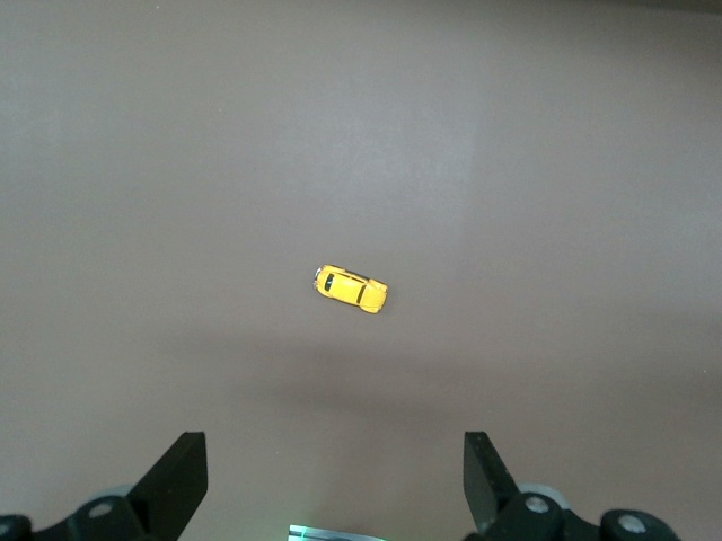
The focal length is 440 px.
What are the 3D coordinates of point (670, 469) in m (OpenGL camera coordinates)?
(0.489, -0.310, -0.692)

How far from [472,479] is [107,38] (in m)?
0.76

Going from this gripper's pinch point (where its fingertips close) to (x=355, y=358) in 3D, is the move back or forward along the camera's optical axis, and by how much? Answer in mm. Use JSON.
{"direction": "forward", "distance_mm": 516}

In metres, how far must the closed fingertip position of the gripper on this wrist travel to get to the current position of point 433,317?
0.52

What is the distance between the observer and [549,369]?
677 millimetres

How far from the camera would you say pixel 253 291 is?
0.67m

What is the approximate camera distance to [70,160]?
2.139 ft

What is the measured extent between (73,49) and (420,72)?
0.51 m

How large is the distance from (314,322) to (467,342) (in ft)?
0.78

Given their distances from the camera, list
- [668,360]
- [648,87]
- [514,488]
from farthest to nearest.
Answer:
[668,360]
[648,87]
[514,488]

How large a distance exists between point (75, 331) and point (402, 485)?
57.3cm

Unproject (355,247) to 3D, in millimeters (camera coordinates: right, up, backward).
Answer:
(-13, 42, -661)

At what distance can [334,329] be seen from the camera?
676 mm

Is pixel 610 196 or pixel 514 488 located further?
pixel 610 196

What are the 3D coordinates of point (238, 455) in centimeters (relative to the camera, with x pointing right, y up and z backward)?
(-20.3, -29.1, -70.0)

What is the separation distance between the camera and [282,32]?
62.7 centimetres

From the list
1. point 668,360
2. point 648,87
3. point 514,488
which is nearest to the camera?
point 514,488

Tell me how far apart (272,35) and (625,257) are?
2.028 feet

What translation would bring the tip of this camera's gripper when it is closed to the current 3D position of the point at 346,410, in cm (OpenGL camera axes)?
(-1.7, -15.2, -52.5)

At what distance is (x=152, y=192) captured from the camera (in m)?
0.66

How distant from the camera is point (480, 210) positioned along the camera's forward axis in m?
0.65

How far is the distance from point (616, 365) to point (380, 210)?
1.440ft

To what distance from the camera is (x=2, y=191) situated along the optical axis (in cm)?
65.8

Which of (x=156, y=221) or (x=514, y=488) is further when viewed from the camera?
(x=156, y=221)

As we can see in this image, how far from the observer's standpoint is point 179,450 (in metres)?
0.14

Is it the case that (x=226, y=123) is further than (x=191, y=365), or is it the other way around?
(x=191, y=365)

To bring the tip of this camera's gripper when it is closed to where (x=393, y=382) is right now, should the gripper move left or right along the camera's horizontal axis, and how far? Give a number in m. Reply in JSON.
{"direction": "right", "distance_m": 0.055}
